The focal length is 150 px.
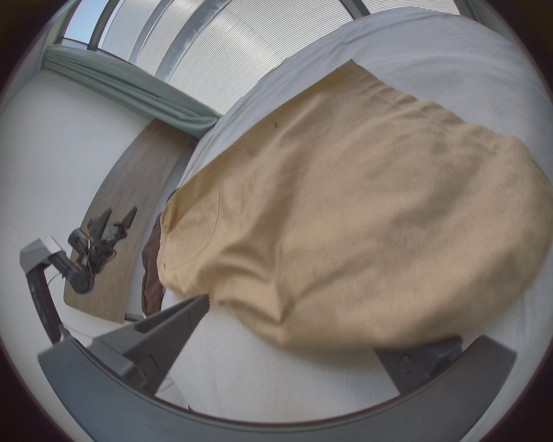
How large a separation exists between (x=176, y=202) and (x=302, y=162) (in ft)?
0.894

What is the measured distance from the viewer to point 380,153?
0.303ft

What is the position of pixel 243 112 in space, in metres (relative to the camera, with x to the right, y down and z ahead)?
(-0.115, -0.397, 0.462)

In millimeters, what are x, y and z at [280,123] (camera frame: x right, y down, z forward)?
(6, -123, 168)

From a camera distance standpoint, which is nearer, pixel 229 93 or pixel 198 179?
pixel 198 179

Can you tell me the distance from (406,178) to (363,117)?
0.081 m

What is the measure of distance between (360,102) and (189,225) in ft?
1.029

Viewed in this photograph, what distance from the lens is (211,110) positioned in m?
0.970

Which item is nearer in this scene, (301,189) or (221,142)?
(301,189)

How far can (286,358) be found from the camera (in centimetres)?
8.4

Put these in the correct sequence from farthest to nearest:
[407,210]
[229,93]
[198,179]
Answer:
[229,93], [198,179], [407,210]

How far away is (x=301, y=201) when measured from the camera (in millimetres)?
125

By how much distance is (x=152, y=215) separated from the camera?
80.1 centimetres

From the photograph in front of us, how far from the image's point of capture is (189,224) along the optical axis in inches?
9.98

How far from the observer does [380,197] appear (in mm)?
84

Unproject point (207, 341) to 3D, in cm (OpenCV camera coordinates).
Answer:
(-8.7, 15.3, 14.8)

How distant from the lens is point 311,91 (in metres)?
0.146

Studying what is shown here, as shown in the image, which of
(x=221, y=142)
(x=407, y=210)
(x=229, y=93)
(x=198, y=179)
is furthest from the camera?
(x=229, y=93)

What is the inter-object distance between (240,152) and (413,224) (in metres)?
0.222

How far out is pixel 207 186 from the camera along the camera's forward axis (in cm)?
25.2

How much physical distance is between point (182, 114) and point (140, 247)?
1005 mm

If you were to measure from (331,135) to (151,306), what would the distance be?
59.4cm

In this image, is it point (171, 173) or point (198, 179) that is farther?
point (171, 173)
